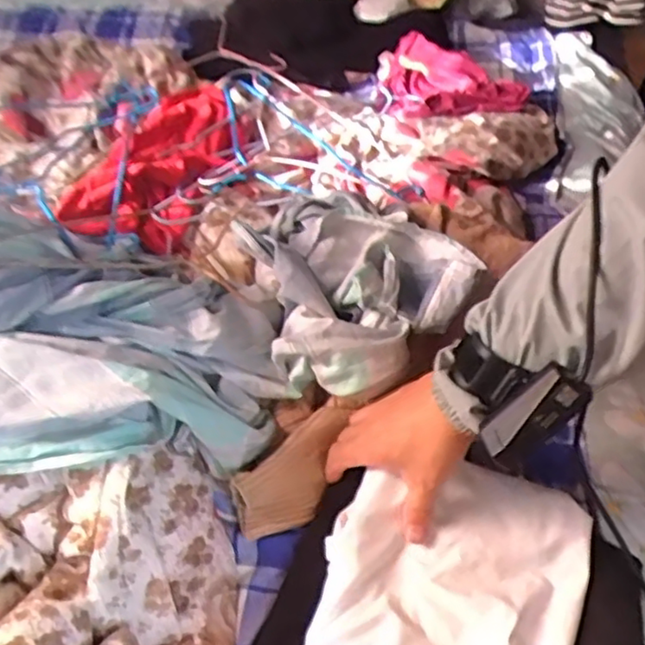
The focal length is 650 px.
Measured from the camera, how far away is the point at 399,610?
49.5 centimetres

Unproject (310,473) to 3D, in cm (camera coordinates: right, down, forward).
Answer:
(-1.0, 13.3, 57.6)

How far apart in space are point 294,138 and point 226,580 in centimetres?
57.4

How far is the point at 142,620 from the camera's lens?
1.612 feet

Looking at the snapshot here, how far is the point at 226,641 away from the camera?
518mm

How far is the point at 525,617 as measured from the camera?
1.588 feet

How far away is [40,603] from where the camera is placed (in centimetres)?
45.2

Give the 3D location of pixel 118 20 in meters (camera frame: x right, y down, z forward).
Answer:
(-0.338, -0.501, 1.083)

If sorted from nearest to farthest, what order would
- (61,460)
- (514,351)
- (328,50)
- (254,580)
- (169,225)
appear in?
(514,351) → (61,460) → (254,580) → (169,225) → (328,50)

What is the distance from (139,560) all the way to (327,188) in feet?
1.68

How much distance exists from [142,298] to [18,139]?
40.5cm

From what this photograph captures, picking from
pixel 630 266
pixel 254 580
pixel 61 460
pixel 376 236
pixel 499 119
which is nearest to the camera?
pixel 630 266

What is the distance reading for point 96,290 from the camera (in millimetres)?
538

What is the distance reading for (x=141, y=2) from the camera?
44.00 inches

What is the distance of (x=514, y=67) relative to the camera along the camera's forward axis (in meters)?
1.03

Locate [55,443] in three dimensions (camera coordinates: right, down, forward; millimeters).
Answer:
(-204, 93, 501)

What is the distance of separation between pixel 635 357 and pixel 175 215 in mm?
513

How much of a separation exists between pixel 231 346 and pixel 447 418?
20.4cm

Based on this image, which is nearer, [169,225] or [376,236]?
[376,236]

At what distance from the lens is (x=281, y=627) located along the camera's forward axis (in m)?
0.52

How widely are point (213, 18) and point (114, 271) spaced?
778 mm

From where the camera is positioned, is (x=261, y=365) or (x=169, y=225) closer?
(x=261, y=365)

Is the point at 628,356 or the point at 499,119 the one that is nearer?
the point at 628,356
